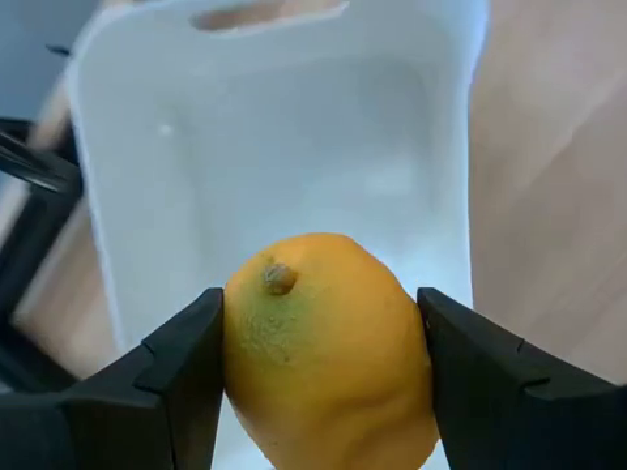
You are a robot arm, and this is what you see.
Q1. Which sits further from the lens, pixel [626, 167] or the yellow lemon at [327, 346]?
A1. pixel [626, 167]

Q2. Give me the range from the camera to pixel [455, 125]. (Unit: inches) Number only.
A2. 8.1

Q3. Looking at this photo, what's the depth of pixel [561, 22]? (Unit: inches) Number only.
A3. 7.6

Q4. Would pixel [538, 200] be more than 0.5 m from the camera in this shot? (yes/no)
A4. no

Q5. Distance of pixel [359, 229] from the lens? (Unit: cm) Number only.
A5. 21.8

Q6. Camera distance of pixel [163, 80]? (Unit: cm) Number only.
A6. 18.7

